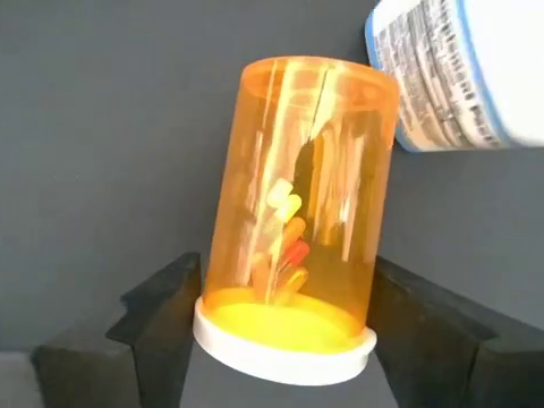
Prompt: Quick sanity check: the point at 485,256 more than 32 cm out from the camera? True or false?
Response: False

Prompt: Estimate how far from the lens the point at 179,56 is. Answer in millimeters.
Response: 119 mm

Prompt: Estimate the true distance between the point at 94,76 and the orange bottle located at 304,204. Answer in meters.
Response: 0.087 m

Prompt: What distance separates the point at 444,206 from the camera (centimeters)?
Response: 13.3 cm

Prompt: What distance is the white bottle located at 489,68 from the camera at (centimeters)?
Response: 8.1 cm

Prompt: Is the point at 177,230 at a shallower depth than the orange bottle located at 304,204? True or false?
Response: False

